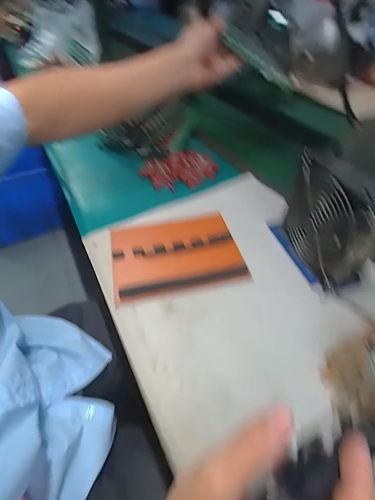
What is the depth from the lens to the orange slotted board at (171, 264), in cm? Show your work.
Opposite edges: (112, 282), (240, 253)
True size across the view ≈ 18.1 cm
Size in the image = √((240 − 112)² + (282 − 253)²) = 131 px
Focal length ≈ 260 px
Depth = focal length × true size ÷ size in the image = 260 × 18.1 ÷ 131 = 35.9 cm
